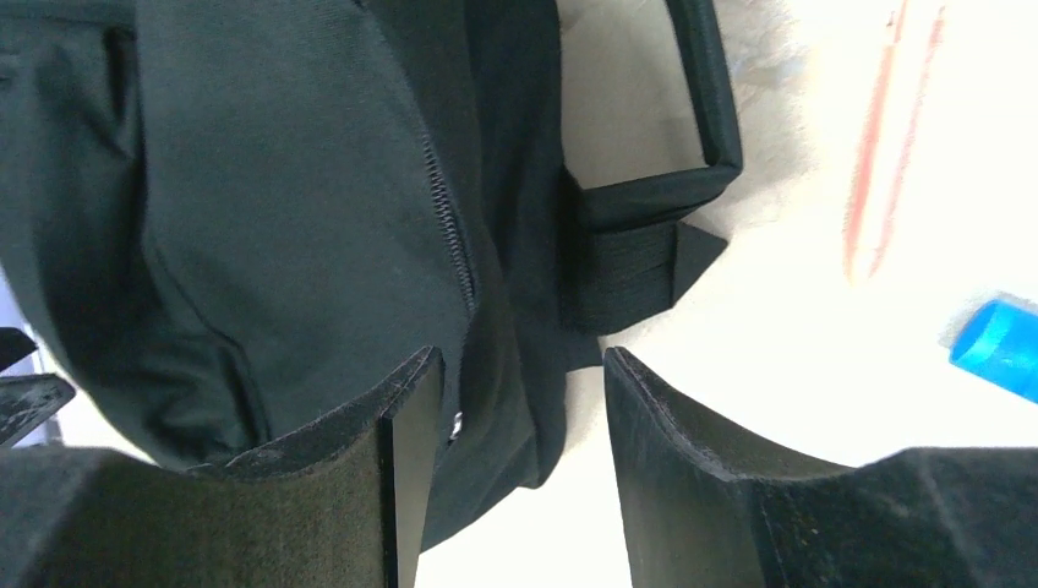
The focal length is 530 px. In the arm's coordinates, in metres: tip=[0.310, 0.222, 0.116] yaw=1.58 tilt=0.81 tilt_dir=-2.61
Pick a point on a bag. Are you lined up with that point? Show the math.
Bag: pixel (296, 207)
Going straight down, the gripper lands at: (612, 304)
Gap right in the image ≈ -0.112 m
Gap up in the image ≈ 0.038 m
Image right, in the arm's axes = (cos(yaw), sin(yaw)) = (cos(1.58), sin(1.58)) = (-0.009, 1.000)
Image up, in the arm's axes = (-sin(yaw), cos(yaw)) = (-1.000, -0.009)
Move = gap right * image right + gap up * image up = -0.112 * (-0.009, 1.000) + 0.038 * (-1.000, -0.009) = (-0.037, -0.112) m
Target = tip + move = (0.310, 0.222) + (-0.037, -0.112) = (0.273, 0.110) m
Length of the move = sqrt((-0.037)^2 + (-0.112)^2) = 0.118 m
Lined up (within 0.02 m)? 0.118 >= 0.02, so no
